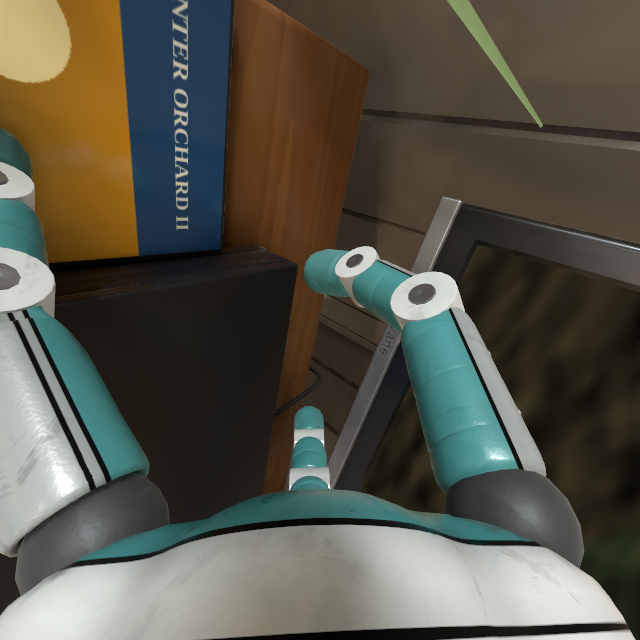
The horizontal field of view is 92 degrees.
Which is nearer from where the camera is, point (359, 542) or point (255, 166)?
point (359, 542)

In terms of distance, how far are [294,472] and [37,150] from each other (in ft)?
0.52

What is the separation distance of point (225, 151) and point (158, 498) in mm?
164

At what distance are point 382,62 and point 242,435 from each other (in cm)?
32.7

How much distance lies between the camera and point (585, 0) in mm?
168

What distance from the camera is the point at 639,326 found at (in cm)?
13.2

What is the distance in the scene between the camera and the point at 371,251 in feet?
0.35

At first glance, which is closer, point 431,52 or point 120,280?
point 120,280

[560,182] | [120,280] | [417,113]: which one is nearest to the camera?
[120,280]

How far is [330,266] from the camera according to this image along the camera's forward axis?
0.12 meters

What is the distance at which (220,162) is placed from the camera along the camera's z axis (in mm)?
162

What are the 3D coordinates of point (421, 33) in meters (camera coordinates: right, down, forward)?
(0.075, -0.211, 0.227)

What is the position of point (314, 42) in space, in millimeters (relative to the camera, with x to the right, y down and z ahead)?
(-3, -171, 190)

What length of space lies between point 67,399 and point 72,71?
12.5 centimetres

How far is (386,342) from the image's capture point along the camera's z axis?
198mm

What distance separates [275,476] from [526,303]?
1.266 feet

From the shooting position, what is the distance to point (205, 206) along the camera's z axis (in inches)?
6.56

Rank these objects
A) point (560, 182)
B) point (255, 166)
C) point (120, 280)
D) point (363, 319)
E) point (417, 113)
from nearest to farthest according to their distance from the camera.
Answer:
point (120, 280)
point (255, 166)
point (560, 182)
point (417, 113)
point (363, 319)

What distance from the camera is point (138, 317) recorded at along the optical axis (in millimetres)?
134

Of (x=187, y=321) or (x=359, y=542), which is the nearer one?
(x=359, y=542)

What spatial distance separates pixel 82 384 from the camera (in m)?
0.05

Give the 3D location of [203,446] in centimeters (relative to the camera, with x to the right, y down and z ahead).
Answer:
(-7.8, 8.4, 20.6)
